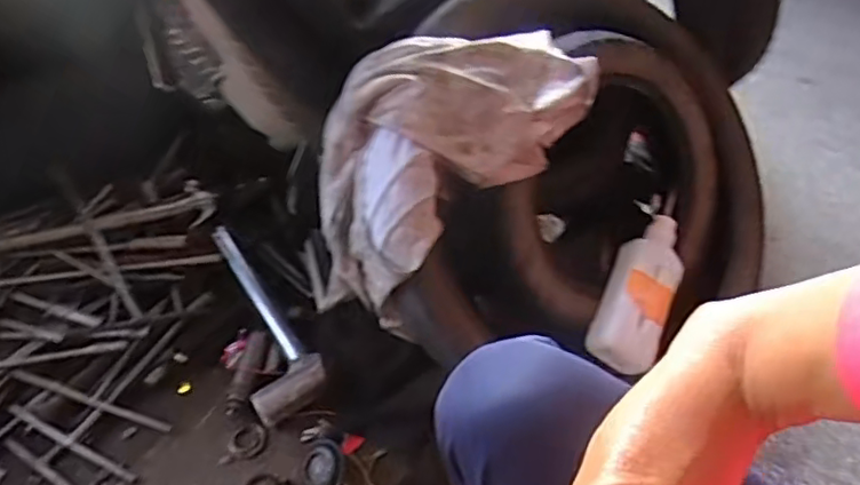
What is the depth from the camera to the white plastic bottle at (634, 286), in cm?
84.9
